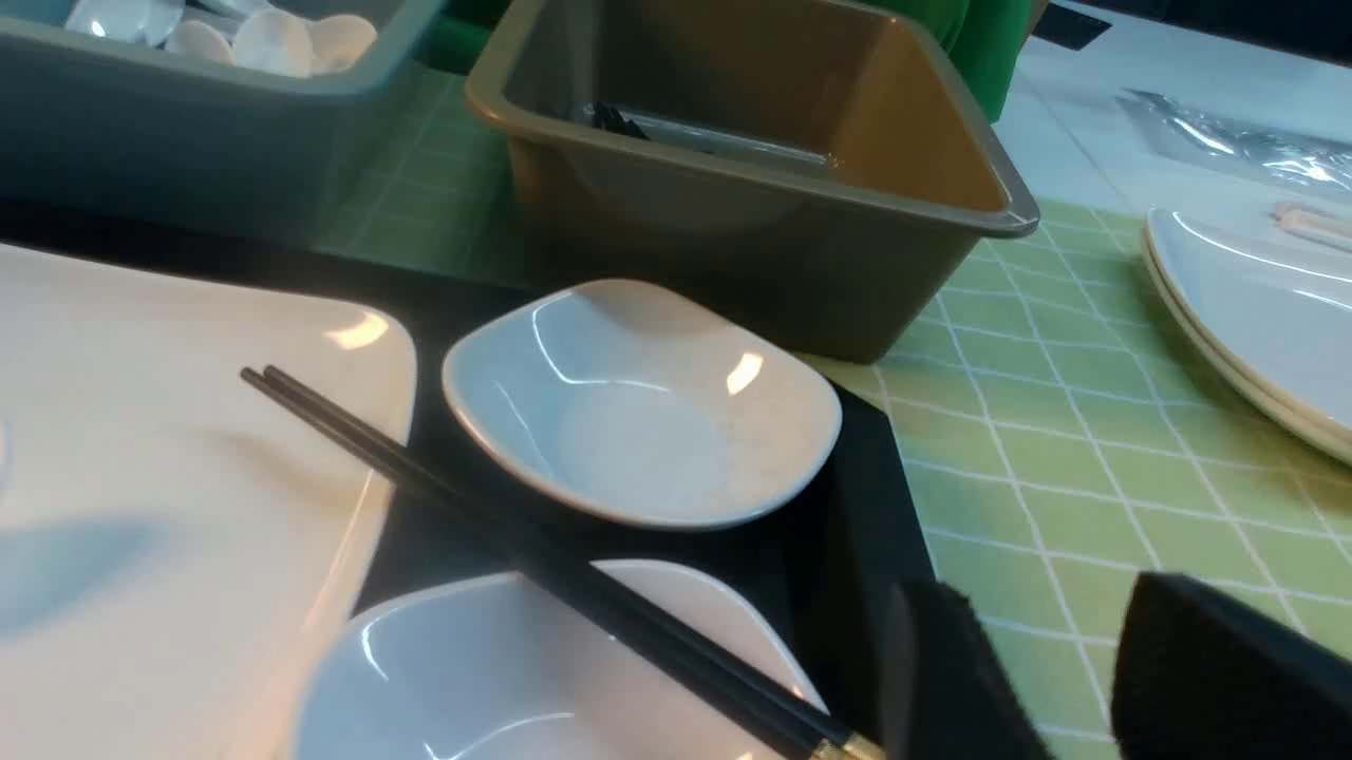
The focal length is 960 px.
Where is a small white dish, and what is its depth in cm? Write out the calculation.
Pixel: (645, 410)
Endpoints: (479, 328), (800, 488)
Apparent size = √((800 - 479)² + (488 - 328)²) = 359 px
True size ≈ 12.6 cm
Distance from the camera = focal length · true size / apparent size = 960 · 12.6 / 359 = 33.7 cm
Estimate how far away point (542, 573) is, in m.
0.26
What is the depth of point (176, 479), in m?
0.28
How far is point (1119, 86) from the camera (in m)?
1.01
